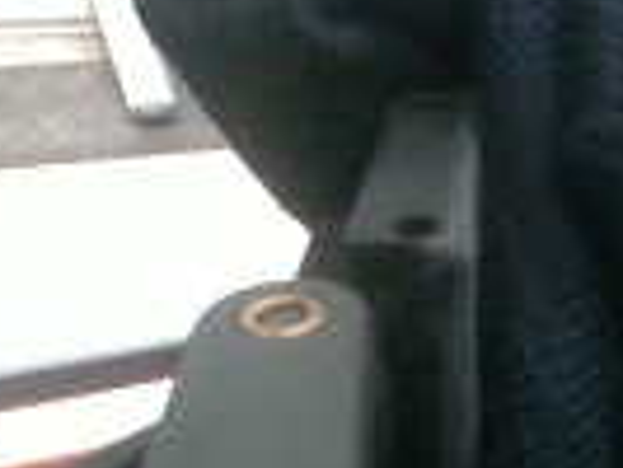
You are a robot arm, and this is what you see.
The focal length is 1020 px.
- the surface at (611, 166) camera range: 8.2 centimeters.
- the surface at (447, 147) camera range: 8.9 centimeters.
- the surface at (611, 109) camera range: 8.2 centimeters.
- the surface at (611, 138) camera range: 8.2 centimeters.
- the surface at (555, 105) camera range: 8.6 centimeters.
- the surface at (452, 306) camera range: 8.1 centimeters.
